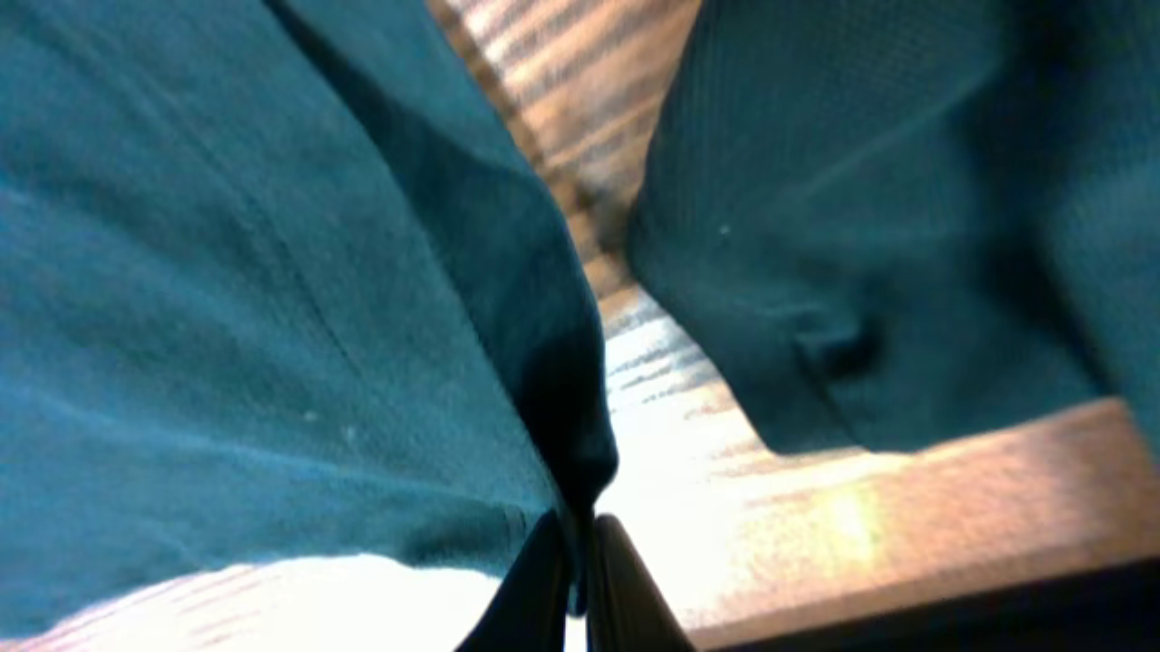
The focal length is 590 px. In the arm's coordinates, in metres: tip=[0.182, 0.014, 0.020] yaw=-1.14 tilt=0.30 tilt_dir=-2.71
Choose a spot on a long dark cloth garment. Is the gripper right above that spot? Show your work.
Long dark cloth garment: at (299, 325)
Where the gripper would land: (574, 413)
Error right in the image: about -0.048 m
Error up in the image: about 0.020 m
Image right, in the arm's axes = (cos(yaw), sin(yaw)) = (cos(-1.14), sin(-1.14)) = (0.418, -0.909)
Image up, in the arm's axes = (-sin(yaw), cos(yaw)) = (0.909, 0.418)
Move = error right * image right + error up * image up = -0.048 * (0.418, -0.909) + 0.020 * (0.909, 0.418) = (-0.002, 0.052) m
Goal = tip + move = (0.182, 0.014) + (-0.002, 0.052) = (0.180, 0.066) m
Length of the move = sqrt((-0.002)^2 + 0.052^2) = 0.052 m
Lined up (within 0.02 m)? 0.052 >= 0.02, so no
